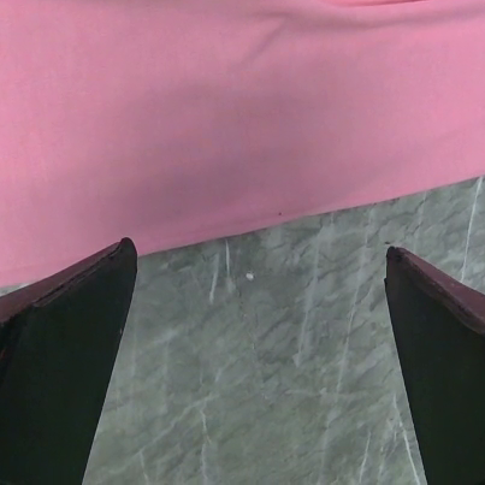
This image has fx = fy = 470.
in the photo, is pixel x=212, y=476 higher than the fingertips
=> No.
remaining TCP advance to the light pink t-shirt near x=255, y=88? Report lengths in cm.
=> 9.9 cm.
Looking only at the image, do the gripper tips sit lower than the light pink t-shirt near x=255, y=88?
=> Yes.
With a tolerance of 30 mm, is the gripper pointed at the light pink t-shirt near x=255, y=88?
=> Yes.
